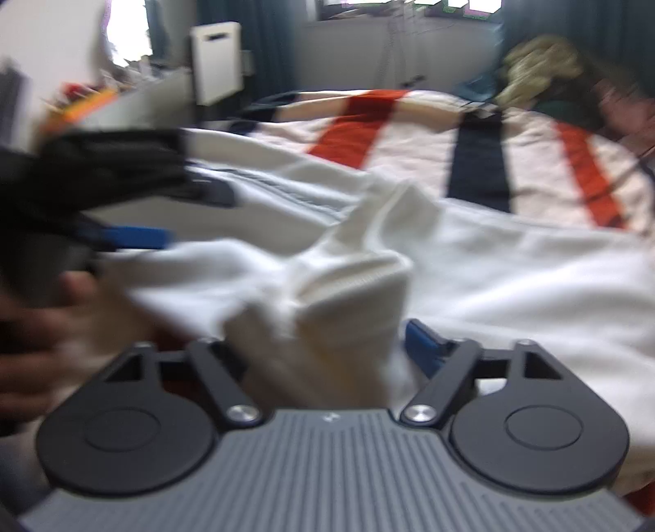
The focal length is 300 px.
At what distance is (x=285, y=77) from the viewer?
1670 mm

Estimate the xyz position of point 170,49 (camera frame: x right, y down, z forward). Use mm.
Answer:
(-1027, -1319, 1367)

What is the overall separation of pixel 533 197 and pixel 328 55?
5.713ft

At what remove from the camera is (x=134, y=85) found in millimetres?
1135

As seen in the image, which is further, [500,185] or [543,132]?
[543,132]

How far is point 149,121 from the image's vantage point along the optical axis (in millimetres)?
1072

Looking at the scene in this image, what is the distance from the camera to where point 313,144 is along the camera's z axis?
427 mm

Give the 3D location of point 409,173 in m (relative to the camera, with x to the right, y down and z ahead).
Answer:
(0.094, -0.108, 0.365)

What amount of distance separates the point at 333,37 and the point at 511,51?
3.376ft

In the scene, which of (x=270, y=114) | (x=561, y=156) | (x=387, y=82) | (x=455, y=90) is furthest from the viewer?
(x=387, y=82)

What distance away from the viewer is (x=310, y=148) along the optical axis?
419mm

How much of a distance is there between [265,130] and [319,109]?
0.399ft

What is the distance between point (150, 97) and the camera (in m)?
1.026

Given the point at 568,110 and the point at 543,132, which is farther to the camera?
the point at 568,110

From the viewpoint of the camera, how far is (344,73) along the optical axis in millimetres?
1612

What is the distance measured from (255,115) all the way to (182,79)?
102.3 centimetres

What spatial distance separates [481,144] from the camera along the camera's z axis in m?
0.423

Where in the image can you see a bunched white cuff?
[352, 295]
